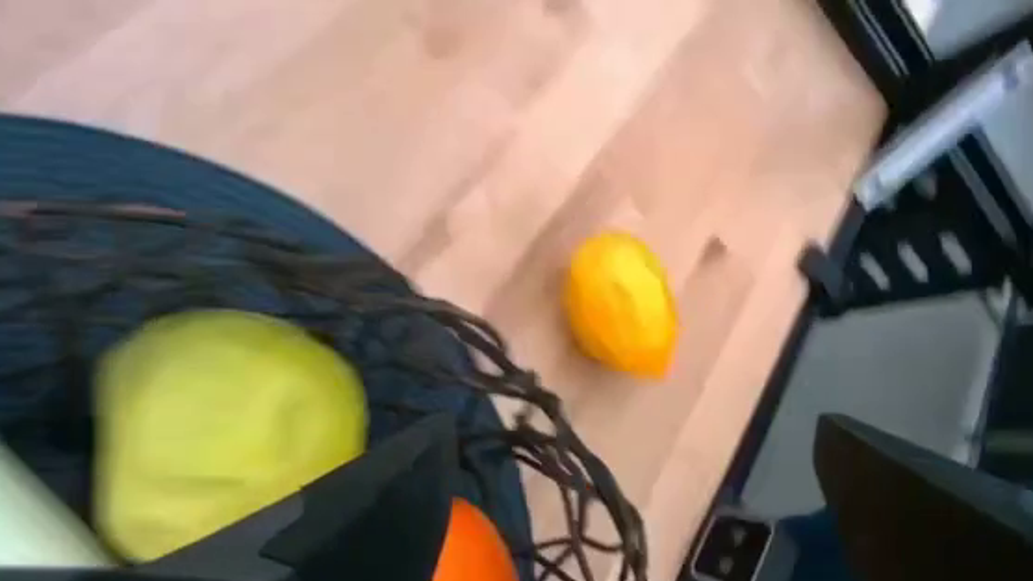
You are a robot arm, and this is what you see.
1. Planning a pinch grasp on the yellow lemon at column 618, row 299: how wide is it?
My estimate is 5.5 cm.
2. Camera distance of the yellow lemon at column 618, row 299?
Estimated at 29.3 cm.
